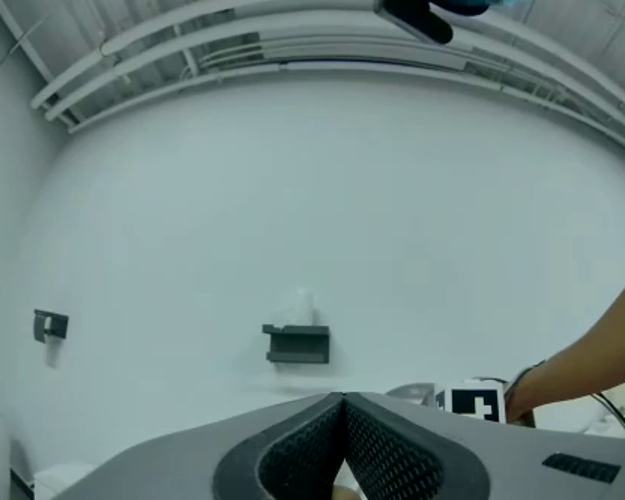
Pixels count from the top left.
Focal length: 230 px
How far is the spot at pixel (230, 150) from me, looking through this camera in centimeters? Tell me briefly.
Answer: Somewhere near 93.2 cm.
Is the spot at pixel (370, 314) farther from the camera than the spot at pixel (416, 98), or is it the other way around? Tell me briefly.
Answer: It would be the spot at pixel (416, 98).
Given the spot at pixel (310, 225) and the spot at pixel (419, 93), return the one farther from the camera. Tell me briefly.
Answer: My answer is the spot at pixel (419, 93).
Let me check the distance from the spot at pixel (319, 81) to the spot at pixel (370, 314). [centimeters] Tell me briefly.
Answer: Looks like 127.0 cm.
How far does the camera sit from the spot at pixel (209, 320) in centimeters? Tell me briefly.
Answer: Somewhere near 62.2 cm.
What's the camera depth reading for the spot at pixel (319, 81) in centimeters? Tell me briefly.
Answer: Looks like 115.3 cm.
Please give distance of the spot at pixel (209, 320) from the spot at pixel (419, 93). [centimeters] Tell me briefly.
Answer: ~147.0 cm
